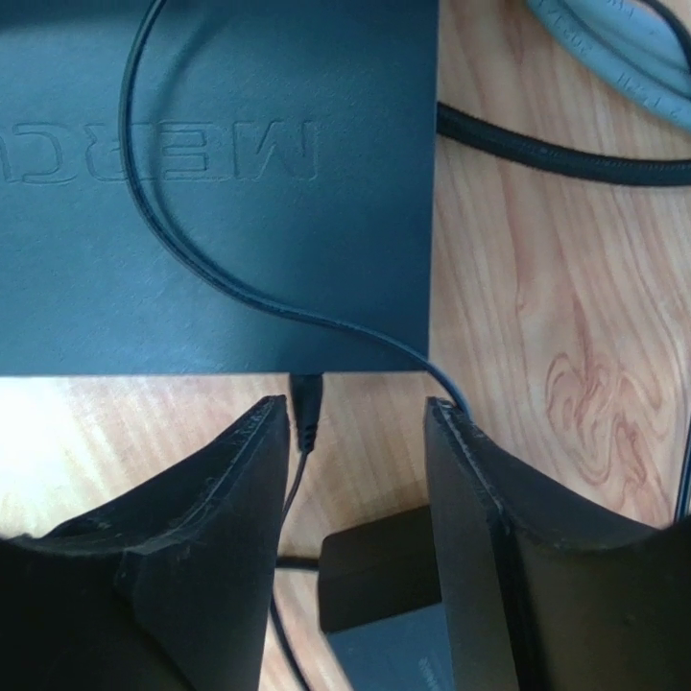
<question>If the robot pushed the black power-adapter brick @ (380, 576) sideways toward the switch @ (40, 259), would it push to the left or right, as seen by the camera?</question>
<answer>left</answer>
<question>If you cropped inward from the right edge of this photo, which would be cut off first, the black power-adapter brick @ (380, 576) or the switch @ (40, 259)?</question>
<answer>the black power-adapter brick</answer>
